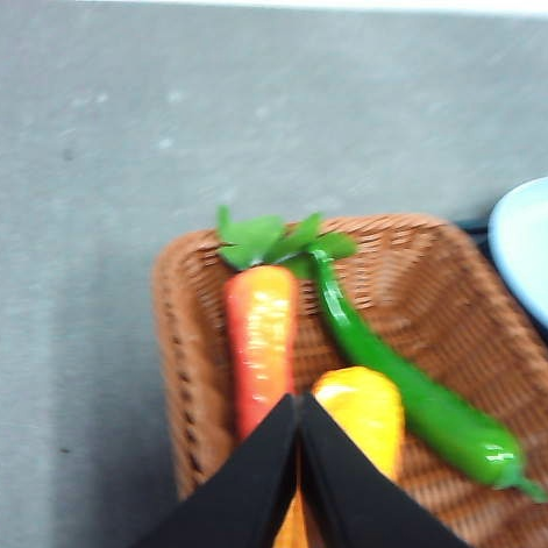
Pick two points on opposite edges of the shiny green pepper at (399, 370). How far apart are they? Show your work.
True size ≈ 15.0 cm
Edge pixels: (318, 292), (524, 492)
Size in the image = sqrt((524 - 318)^2 + (492 - 292)^2) = 287 px
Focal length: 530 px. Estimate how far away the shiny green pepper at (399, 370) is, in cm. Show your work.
Depth = focal length * true size / size in the image = 530 * 15.0 / 287 = 27.7 cm
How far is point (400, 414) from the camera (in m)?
0.296
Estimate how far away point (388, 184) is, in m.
0.473
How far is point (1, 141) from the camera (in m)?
0.427
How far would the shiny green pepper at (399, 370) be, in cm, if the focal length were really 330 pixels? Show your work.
Depth = focal length * true size / size in the image = 330 * 15.0 / 287 = 17.2 cm
